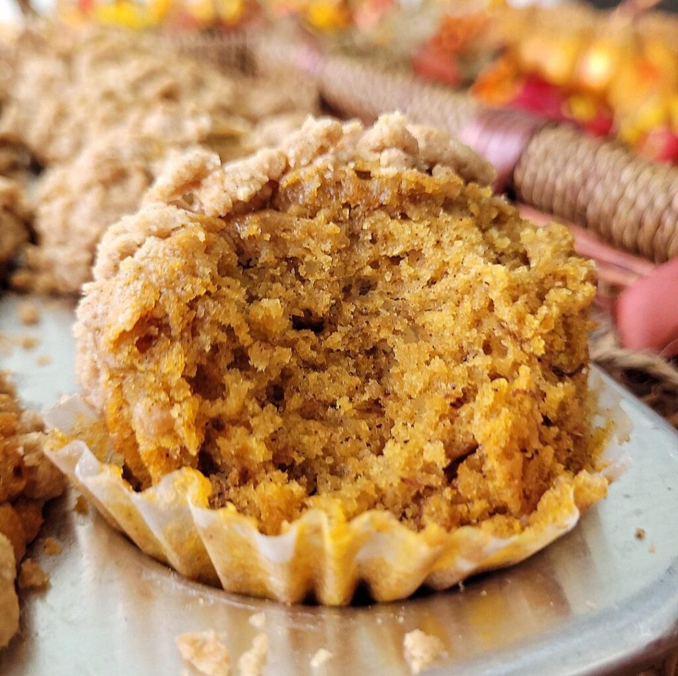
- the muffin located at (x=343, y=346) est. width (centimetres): 7
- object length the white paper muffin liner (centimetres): 7
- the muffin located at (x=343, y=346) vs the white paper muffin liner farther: muffin
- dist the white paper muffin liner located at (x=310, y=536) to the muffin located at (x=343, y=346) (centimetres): 3
